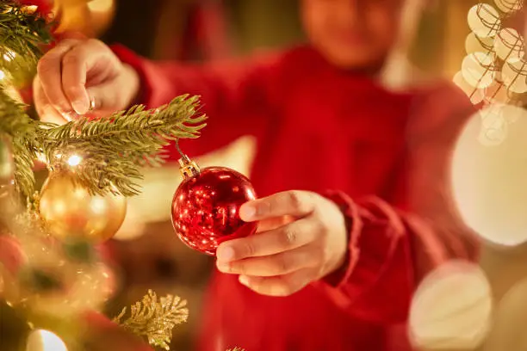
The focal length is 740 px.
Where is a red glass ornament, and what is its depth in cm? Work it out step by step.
Pixel: (210, 206)
Edges: (206, 253), (214, 167)
Apparent span = sqrt((214 - 206)^2 + (253 - 167)^2) = 86 px
True span: about 5.9 cm
Depth = focal length * true span / apparent span = 740 * 5.9 / 86 = 50.8 cm
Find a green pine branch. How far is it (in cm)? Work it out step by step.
Pixel: (121, 144)
Edges: (47, 163), (204, 120)
Apparent span = sqrt((204 - 47)^2 + (163 - 120)^2) = 163 px
True span: about 11.4 cm
Depth = focal length * true span / apparent span = 740 * 11.4 / 163 = 51.8 cm
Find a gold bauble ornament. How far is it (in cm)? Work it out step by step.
Pixel: (79, 210)
Edges: (40, 195), (120, 226)
Apparent span = sqrt((120 - 40)^2 + (226 - 195)^2) = 86 px
True span: about 6.1 cm
Depth = focal length * true span / apparent span = 740 * 6.1 / 86 = 52.5 cm
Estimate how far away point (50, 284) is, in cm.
46.3
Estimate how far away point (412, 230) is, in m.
0.722
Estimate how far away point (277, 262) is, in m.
0.546
